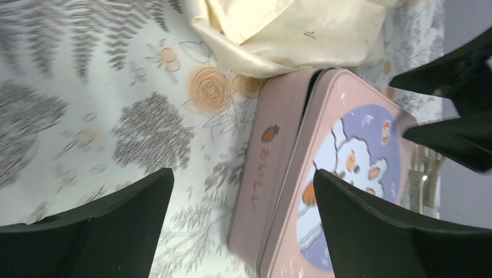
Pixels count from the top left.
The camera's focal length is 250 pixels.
In the gripper's forward direction, the gap from the tips to the pink box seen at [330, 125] measures 53 mm.
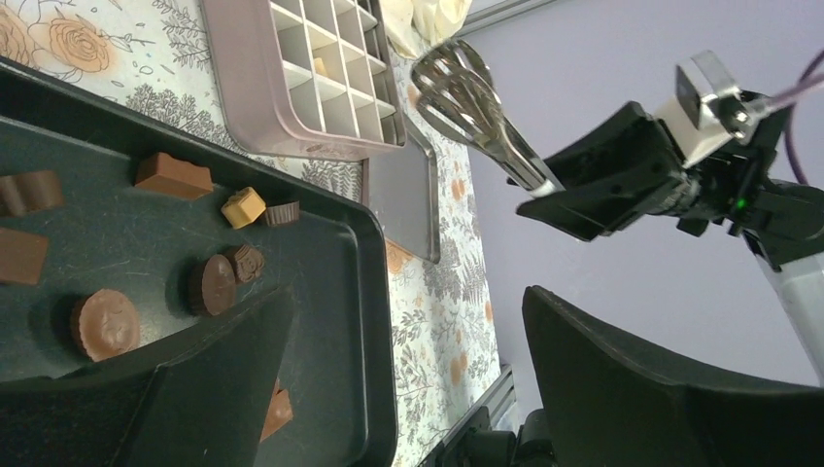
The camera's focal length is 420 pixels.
In the gripper's forward direction, the gap from the tips to the black tray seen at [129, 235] measures 61 mm.
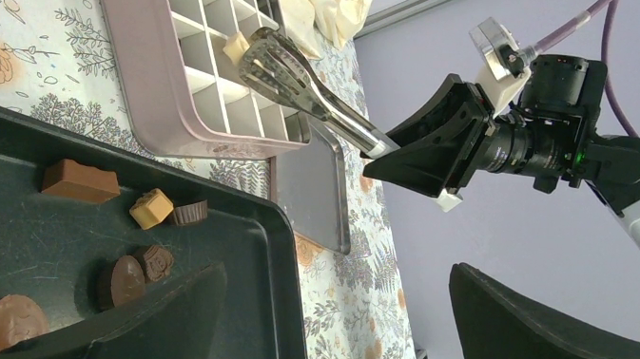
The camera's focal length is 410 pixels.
In the gripper's forward direction, the gap from the tips to the black tray seen at [34, 241] measures 49 mm.
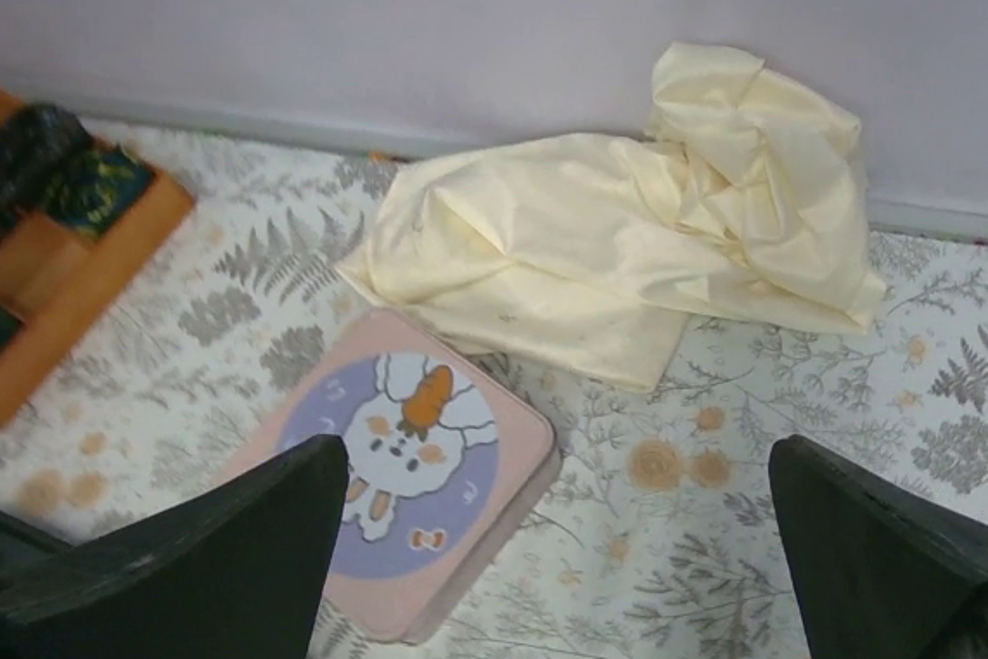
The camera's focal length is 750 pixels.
In the gripper's forward direction, the gap from the tips to the pink box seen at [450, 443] measures 208 mm.
